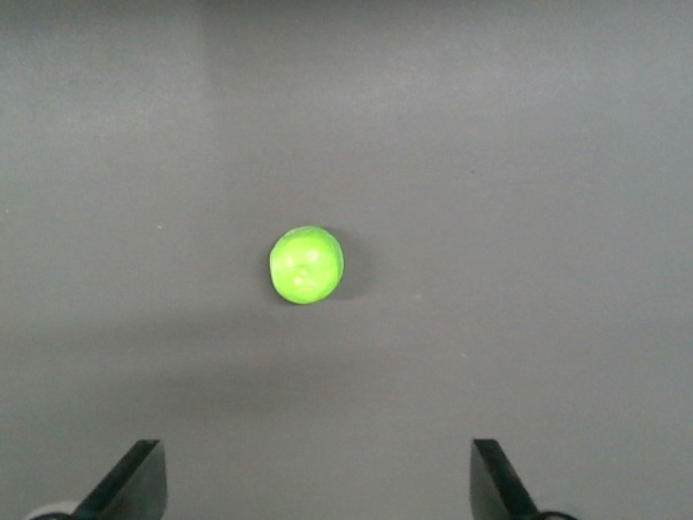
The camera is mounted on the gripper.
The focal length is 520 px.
What's the distance from my viewpoint to pixel (183, 35)?
(1) 14 inches
(2) 30 inches
(3) 21 inches
(4) 44 inches
=> (3)
What's the distance from my viewpoint to pixel (117, 249)?
(1) 22 inches
(2) 15 inches
=> (1)
Please tell me the depth of pixel (488, 139) as seen from the camera.
(1) 32 inches
(2) 21 inches
(3) 48 inches
=> (2)
Depth estimate for pixel (335, 413), please.
(1) 47 inches
(2) 24 inches
=> (2)
Pixel (321, 258) vs pixel (408, 376), which is nearer the lens?
(1) pixel (321, 258)
(2) pixel (408, 376)
=> (1)
distance camera pixel (560, 65)
(1) 21 inches
(2) 139 inches
(3) 74 inches
(4) 39 inches
=> (1)
